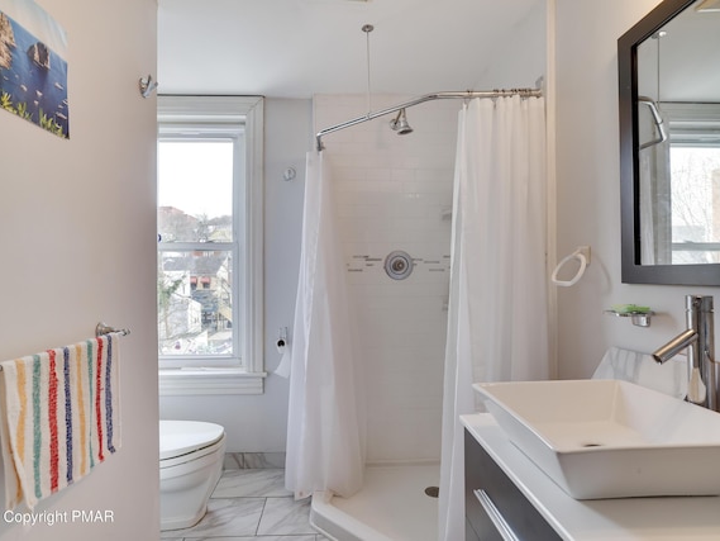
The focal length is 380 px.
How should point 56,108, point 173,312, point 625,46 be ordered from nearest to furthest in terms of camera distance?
point 56,108 → point 625,46 → point 173,312

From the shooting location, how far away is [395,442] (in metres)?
2.44

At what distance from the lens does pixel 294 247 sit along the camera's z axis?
253cm

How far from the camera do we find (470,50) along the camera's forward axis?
2.00 meters

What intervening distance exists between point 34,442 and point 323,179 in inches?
66.3

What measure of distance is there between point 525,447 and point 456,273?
827mm

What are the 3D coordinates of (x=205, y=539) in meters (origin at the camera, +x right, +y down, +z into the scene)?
(-0.74, 1.28, 1.83)

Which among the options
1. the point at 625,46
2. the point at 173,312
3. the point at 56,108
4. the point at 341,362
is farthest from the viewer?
the point at 173,312

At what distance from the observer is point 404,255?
97.5 inches

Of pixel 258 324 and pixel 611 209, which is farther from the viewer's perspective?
pixel 258 324

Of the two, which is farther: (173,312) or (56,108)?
(173,312)

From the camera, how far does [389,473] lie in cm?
233

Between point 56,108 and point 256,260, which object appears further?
point 256,260

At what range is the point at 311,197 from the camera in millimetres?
2167

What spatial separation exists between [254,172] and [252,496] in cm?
196

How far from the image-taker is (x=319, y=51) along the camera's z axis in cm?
199

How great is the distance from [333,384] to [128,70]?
1.64 m

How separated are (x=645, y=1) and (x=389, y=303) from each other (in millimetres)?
1806

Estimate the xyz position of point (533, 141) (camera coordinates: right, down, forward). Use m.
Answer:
(0.67, -0.50, 1.48)

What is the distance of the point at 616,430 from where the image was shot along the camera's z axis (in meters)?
0.99

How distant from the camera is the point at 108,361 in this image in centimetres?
105

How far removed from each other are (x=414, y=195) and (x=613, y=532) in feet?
6.87

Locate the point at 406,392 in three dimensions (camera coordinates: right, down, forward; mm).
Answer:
(301, 781, 2463)
